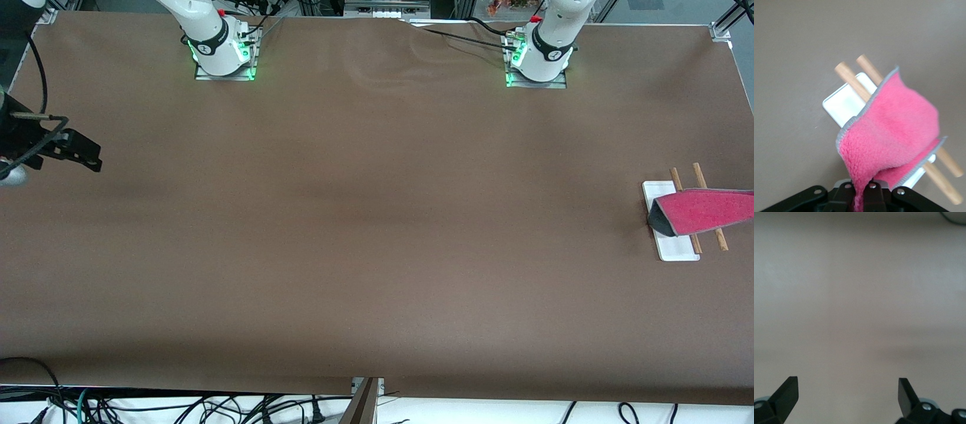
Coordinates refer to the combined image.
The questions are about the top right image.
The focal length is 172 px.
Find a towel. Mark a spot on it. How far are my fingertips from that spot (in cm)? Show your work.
Where the fingertips would meet: at (864, 172), depth ≈ 16.4 cm
Towel: at (893, 128), depth ≈ 17.9 cm
Ahead = object depth - fingertip depth = 17.9 - 16.4 = 1.5 cm
Right of the fingertips ≈ 3.0 cm
Down from the fingertips ≈ -4.1 cm
Distance = sqrt(ahead^2 + right^2 + down^2) = sqrt(1.5^2 + 3.0^2 + (-4.1)^2) = 5.3 cm
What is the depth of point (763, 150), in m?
0.28
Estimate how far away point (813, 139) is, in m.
0.31
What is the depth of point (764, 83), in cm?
30.0
